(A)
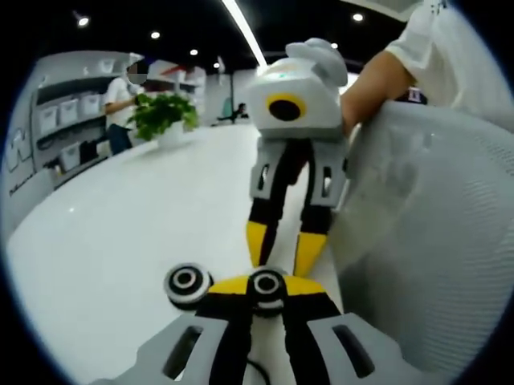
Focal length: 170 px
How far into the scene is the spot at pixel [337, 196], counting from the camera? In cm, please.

12.7

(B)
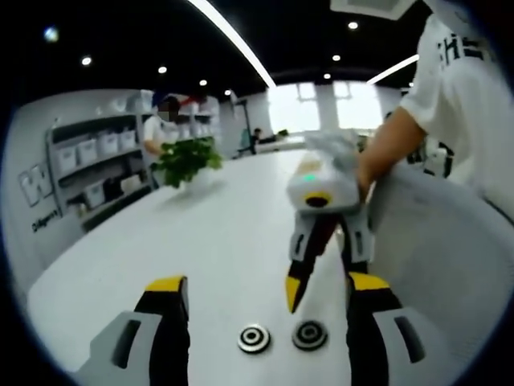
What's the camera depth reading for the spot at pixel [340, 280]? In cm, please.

24.1

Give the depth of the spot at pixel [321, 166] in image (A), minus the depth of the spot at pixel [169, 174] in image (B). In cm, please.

-59.8

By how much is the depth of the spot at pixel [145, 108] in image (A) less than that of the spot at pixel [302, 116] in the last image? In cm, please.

395.5

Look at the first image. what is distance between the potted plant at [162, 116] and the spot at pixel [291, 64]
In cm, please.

72.2

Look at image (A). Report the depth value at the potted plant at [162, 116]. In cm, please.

58.9

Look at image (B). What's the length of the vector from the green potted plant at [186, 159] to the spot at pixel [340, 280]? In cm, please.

74.8

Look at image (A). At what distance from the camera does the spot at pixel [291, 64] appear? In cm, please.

9.4

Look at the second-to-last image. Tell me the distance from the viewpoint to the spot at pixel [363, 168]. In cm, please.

20.5

